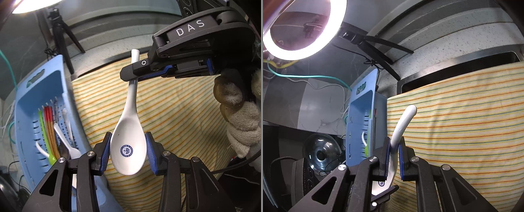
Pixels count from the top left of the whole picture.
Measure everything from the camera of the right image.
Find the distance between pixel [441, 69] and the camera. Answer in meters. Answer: About 0.198 m.
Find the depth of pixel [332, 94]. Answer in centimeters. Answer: About 50.4 cm.
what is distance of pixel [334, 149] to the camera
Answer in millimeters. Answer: About 567 mm.
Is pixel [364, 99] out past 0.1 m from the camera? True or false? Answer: True.
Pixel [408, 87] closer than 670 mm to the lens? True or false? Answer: True.
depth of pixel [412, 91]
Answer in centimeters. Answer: About 20.2 cm.
